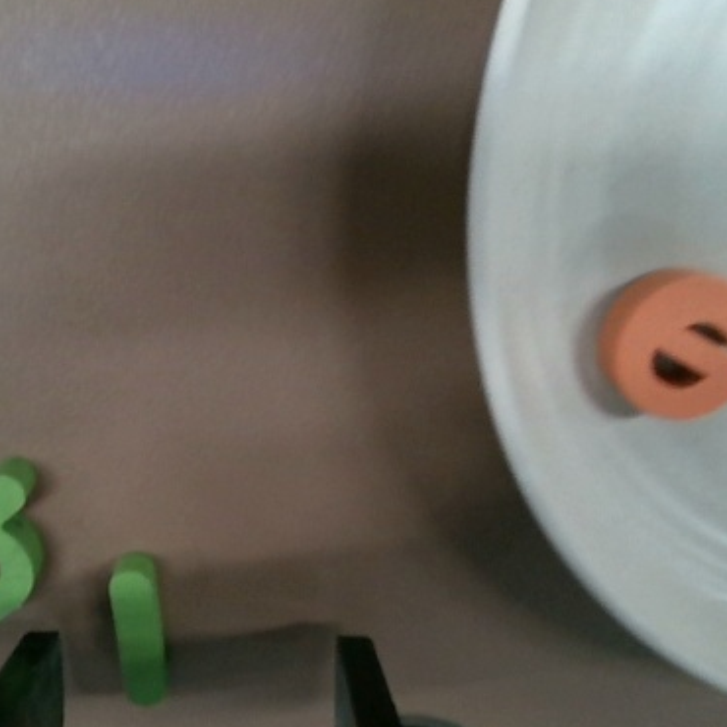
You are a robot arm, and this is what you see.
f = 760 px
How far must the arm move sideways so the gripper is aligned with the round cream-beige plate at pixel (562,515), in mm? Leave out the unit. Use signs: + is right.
+60

